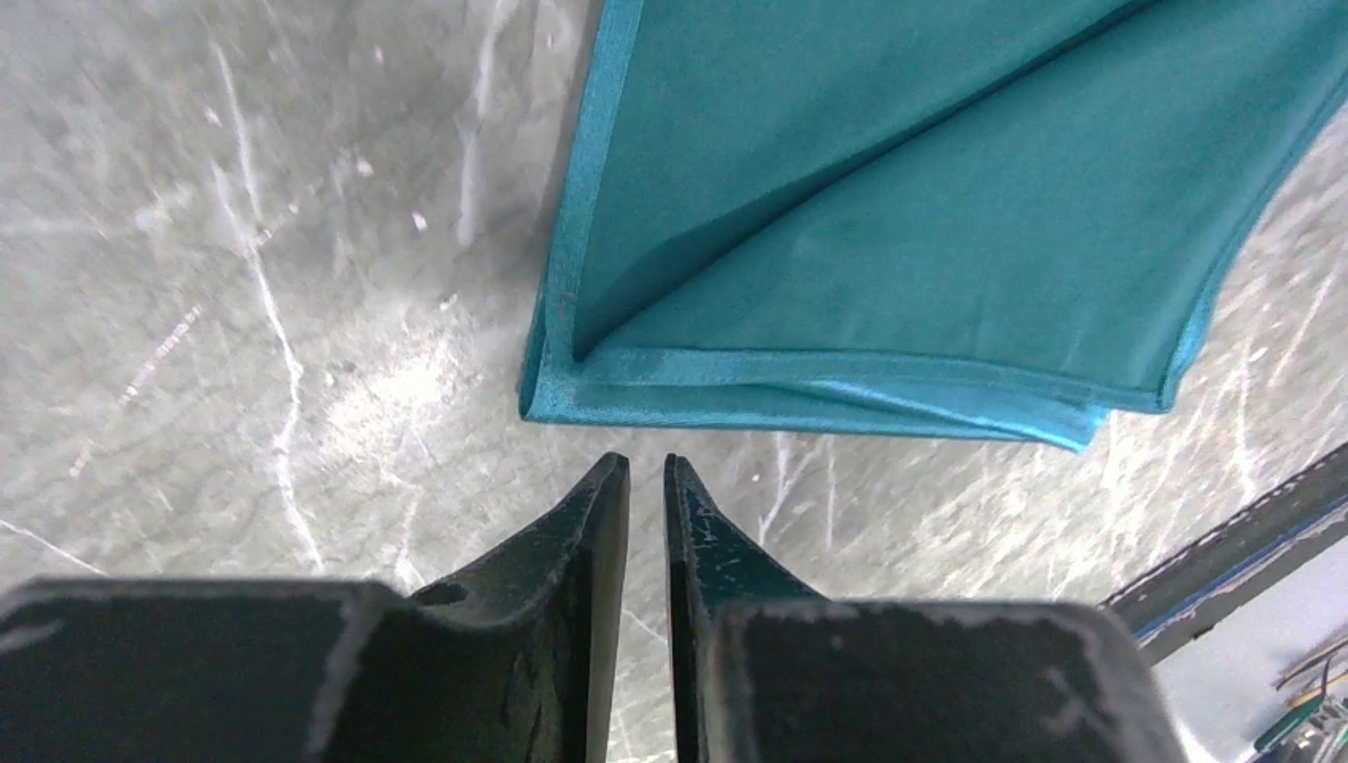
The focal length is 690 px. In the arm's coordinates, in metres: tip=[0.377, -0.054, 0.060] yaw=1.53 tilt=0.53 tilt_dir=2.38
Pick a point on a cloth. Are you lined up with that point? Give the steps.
Cloth: at (914, 202)
Spot straight below the gripper: (596, 384)
Offset right in the picture ≈ 0.098 m
Offset up in the picture ≈ 0.040 m
Picture right, in the arm's axes = (cos(yaw), sin(yaw)) = (cos(1.53), sin(1.53)) = (0.041, 0.999)
Picture up, in the arm's axes = (-sin(yaw), cos(yaw)) = (-0.999, 0.041)
Move = offset right * picture right + offset up * picture up = 0.098 * (0.041, 0.999) + 0.040 * (-0.999, 0.041) = (-0.036, 0.100) m
Target = tip + move = (0.377, -0.054) + (-0.036, 0.100) = (0.341, 0.046) m
Distance to move = sqrt((-0.036)^2 + 0.100^2) = 0.106 m
Lined up (within 0.02 m)? 0.106 >= 0.02, so no
